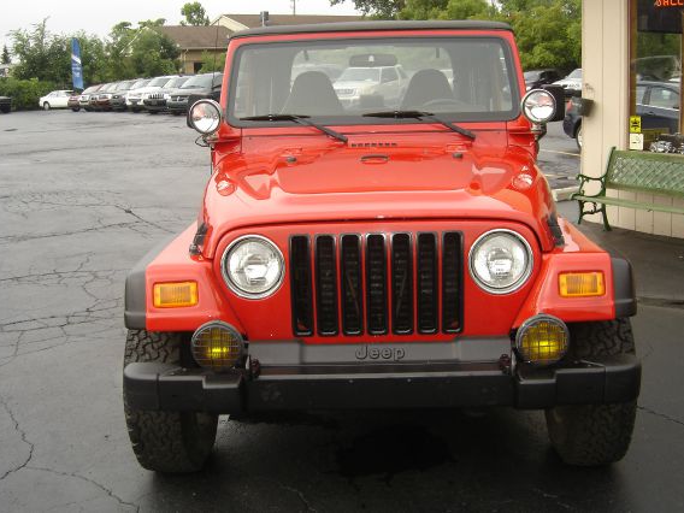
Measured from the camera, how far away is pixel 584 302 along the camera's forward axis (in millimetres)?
3431

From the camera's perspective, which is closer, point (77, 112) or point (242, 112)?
point (242, 112)

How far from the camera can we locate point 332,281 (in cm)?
347

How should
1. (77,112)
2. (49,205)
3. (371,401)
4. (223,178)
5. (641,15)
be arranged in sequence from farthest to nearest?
(77,112) → (49,205) → (641,15) → (223,178) → (371,401)

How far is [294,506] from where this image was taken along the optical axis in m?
3.78

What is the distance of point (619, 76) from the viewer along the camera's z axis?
9682 millimetres

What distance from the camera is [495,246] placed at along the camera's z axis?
3470 millimetres

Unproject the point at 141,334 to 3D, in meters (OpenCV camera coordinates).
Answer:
(-0.79, 0.30, 3.69)

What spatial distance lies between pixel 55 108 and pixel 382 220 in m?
57.1

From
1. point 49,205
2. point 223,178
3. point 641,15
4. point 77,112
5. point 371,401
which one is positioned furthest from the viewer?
point 77,112

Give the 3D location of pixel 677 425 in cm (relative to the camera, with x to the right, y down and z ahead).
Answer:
(163, 82, 458)

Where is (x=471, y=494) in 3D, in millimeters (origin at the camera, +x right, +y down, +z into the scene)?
(528, 970, 3847)

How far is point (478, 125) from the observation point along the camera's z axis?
15.4 ft

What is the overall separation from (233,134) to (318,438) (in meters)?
1.58

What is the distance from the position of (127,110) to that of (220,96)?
43.8 meters

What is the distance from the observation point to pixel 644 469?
407 centimetres

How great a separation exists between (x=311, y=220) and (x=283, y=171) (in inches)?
28.2

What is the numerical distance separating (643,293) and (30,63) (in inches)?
2528

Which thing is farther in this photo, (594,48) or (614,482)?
(594,48)

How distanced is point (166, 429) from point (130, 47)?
216 ft

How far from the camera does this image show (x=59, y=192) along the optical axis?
578 inches

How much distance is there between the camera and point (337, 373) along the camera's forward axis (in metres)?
3.41

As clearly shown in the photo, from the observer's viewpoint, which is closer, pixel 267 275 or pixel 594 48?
pixel 267 275
